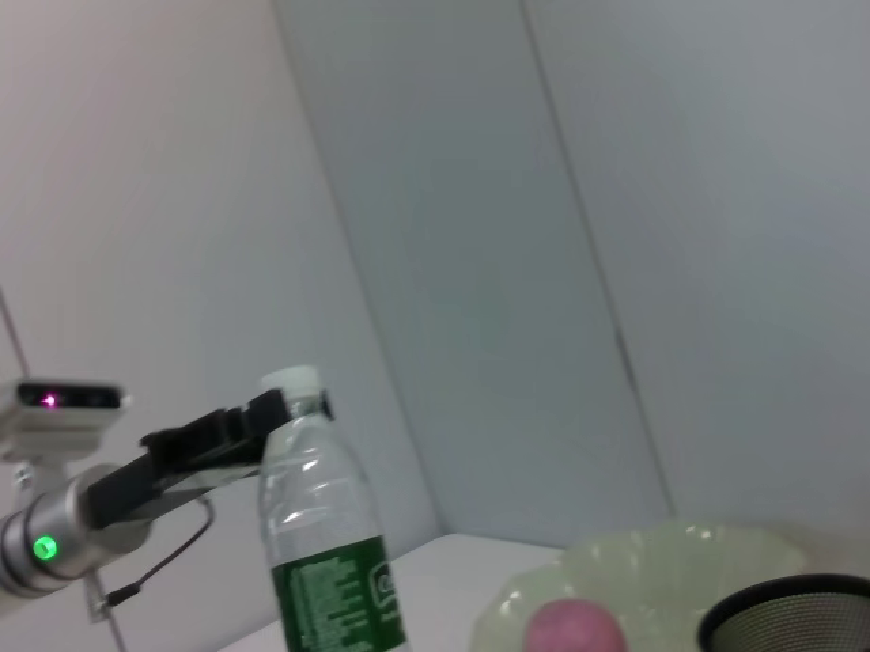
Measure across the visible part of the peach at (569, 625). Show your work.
Physical size ≈ 5.9 cm
Endpoints: (528, 625), (619, 625)
Apparent size = 619 - 528 = 91 px
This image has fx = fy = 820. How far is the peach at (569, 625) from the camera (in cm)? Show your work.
Depth = focal length * physical size / apparent size = 820 * 5.9 / 91 = 53.2 cm
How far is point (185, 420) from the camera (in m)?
0.888
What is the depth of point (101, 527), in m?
0.470
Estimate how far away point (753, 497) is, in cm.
60.9
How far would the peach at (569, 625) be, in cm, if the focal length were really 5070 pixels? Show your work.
Depth = focal length * physical size / apparent size = 5070 * 5.9 / 91 = 328.7 cm
